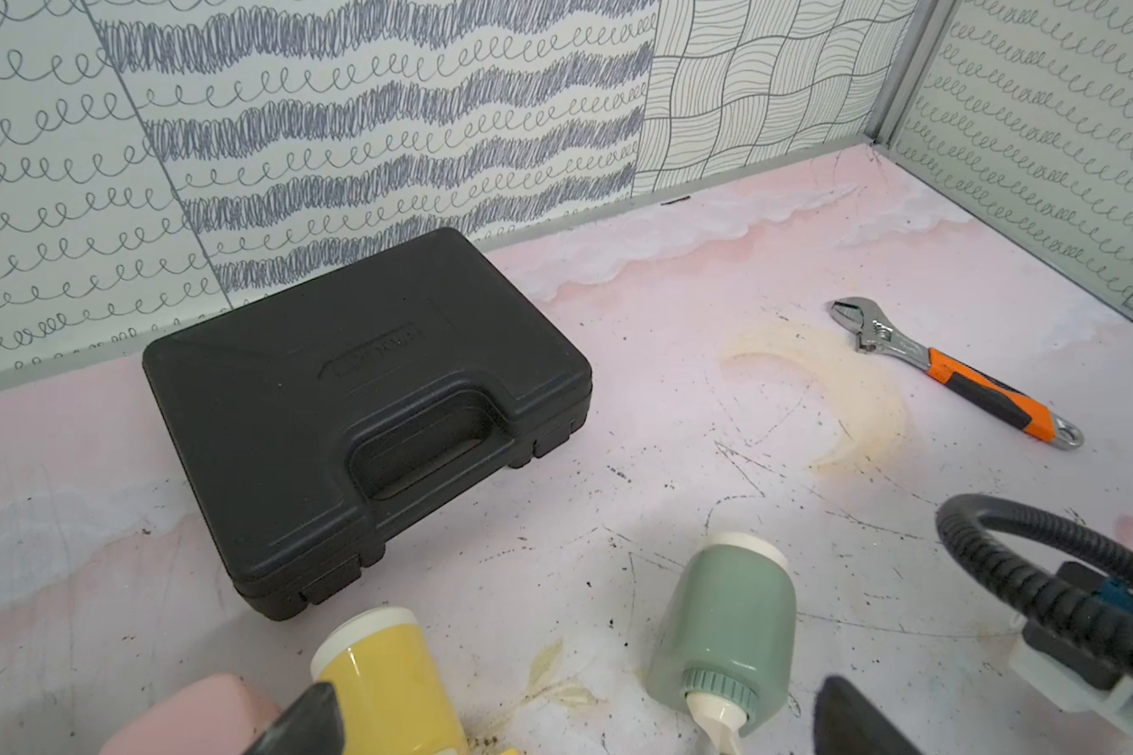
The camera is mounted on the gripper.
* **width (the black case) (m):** 0.23
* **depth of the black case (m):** 0.33
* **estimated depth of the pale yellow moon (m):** 0.45
